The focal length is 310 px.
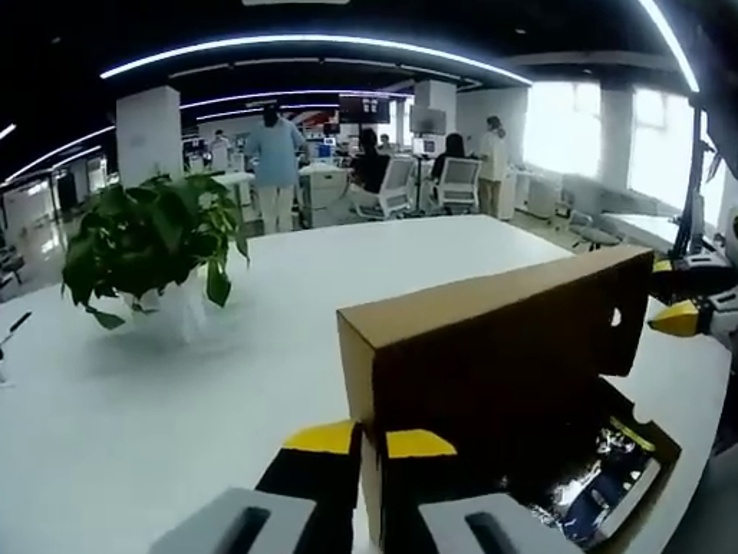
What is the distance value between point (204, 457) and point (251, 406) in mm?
99

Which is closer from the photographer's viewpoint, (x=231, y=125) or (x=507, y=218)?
(x=507, y=218)

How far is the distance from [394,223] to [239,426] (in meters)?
0.92

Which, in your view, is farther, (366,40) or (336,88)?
(336,88)

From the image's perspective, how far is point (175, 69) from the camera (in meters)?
3.21

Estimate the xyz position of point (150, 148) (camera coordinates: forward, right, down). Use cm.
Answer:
(387.1, -379.1, -224.4)

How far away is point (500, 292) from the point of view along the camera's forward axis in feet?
0.41

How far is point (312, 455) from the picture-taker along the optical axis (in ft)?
0.26

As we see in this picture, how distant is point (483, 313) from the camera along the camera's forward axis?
10.6 centimetres

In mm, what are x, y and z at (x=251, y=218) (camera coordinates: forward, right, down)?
(3270, -1351, -674)

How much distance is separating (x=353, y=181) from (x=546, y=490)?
2941 millimetres

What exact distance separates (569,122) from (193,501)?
17.838 feet

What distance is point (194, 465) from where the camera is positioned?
0.26 m

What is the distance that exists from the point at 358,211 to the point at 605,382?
270.2cm

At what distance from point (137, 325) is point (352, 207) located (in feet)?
8.46

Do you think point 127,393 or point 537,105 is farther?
point 537,105

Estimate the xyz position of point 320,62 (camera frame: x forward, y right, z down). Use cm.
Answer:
(414.3, -82.2, -364.4)

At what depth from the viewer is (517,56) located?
324.6cm

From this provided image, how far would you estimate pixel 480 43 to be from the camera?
3211 millimetres

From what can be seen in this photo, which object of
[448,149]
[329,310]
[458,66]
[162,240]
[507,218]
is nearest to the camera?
[162,240]

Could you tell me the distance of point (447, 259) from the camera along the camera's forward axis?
0.80 metres

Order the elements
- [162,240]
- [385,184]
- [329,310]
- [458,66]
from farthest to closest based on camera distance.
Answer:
[458,66] → [385,184] → [329,310] → [162,240]

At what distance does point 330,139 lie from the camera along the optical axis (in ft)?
17.34
